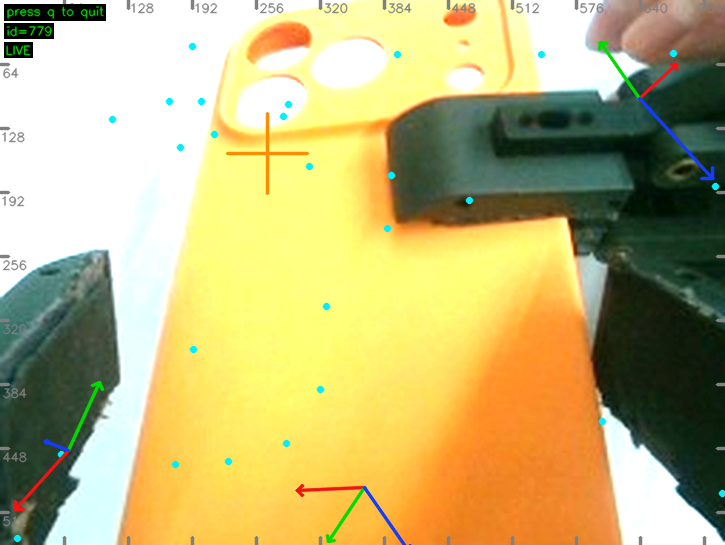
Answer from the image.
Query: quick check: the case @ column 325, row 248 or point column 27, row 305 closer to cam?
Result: point column 27, row 305
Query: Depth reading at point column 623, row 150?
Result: 0.112 meters
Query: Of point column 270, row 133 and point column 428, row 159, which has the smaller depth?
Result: point column 428, row 159
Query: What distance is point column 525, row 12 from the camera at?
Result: 0.145 meters
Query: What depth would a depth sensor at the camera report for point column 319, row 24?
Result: 0.150 meters
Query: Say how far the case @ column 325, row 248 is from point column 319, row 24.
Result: 0.067 meters
